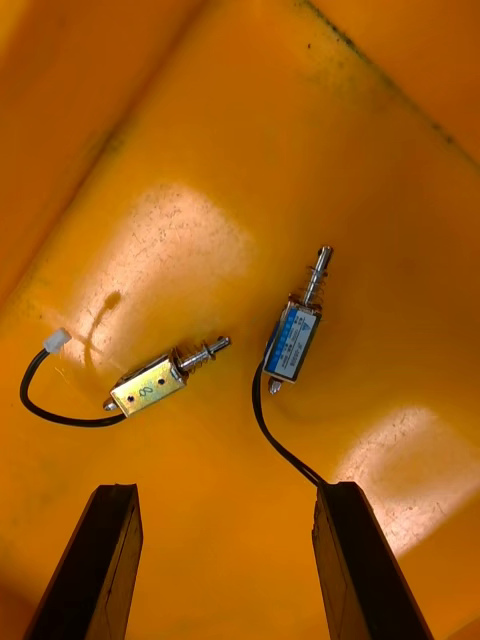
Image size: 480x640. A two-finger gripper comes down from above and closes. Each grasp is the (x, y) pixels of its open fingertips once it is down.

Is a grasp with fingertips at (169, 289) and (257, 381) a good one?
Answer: No

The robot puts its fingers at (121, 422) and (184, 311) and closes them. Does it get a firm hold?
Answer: Yes

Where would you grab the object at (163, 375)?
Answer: [[151, 329], [199, 399]]

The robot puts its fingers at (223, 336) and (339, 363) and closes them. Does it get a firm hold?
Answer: Yes

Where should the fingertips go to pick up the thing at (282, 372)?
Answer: [[236, 337], [326, 361]]

